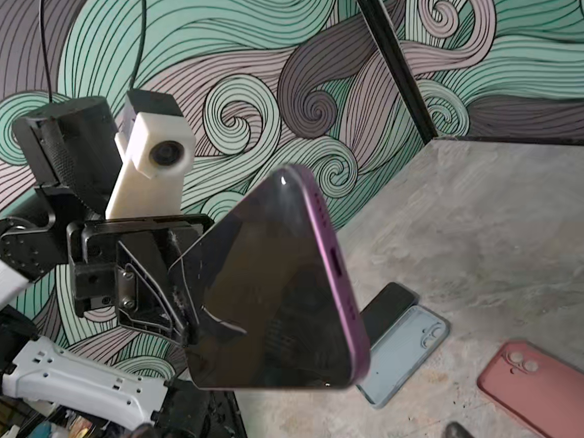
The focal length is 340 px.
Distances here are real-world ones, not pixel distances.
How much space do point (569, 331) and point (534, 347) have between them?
0.040m

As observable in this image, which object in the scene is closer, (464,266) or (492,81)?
(464,266)

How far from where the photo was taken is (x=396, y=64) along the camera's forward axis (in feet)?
2.753

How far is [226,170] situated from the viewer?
779 millimetres

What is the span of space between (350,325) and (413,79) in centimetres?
87.5

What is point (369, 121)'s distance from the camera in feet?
2.875

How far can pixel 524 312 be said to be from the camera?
427 mm

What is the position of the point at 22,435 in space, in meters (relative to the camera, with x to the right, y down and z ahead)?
(-0.895, 0.674, 1.106)

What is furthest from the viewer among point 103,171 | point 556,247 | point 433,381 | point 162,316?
point 556,247

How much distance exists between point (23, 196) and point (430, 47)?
2.814 feet

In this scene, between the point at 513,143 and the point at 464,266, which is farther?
the point at 513,143

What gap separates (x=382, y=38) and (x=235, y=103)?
1.211 feet

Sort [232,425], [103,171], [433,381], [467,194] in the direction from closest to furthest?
[103,171] < [433,381] < [232,425] < [467,194]

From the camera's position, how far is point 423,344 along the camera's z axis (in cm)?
47.5

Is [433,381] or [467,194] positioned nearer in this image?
[433,381]

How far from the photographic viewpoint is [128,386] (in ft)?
1.563

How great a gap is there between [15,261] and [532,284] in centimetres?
58.9

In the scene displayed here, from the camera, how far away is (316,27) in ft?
2.564

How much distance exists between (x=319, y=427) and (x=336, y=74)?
687mm

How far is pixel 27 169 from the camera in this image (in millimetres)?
644

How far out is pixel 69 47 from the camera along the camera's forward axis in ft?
2.075

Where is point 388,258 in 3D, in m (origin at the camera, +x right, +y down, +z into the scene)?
(0.188, 0.073, 0.659)

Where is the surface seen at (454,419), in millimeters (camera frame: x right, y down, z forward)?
(189, 218, 382)
